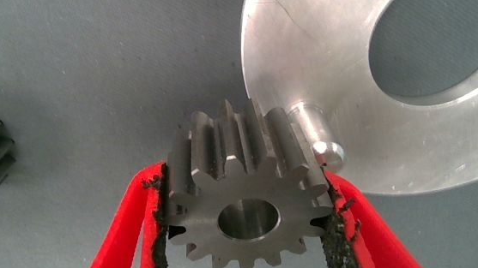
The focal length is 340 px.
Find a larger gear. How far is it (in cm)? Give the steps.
Pixel: (248, 183)
Edges: (168, 185), (327, 185)
Span in the image = 327 − 168 = 159 px
Real span ≈ 3.7 cm
Depth = focal length × real span / span in the image = 340 × 3.7 / 159 = 7.9 cm
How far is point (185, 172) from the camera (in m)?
0.083
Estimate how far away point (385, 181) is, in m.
0.144
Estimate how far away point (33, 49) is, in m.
0.122
